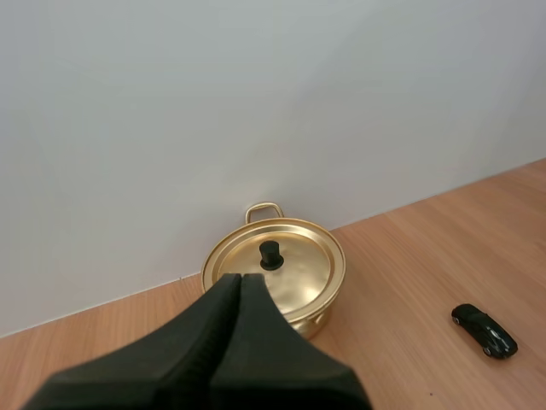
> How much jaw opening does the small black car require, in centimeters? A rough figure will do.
roughly 3 centimetres
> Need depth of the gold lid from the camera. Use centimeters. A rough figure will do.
roughly 36 centimetres
